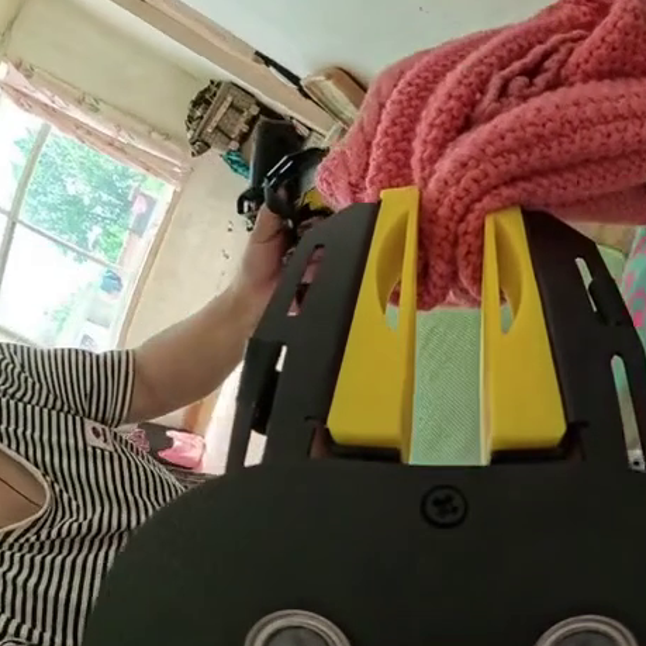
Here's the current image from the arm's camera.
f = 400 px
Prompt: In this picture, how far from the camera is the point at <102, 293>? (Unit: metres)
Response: 3.621 m

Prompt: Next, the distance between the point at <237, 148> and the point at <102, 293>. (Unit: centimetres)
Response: 203.5 cm

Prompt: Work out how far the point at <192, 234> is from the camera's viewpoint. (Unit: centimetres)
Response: 343.4 cm

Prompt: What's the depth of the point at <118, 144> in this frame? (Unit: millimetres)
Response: 2889 mm

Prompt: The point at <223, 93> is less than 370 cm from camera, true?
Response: yes

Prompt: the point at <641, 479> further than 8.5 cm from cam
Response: no

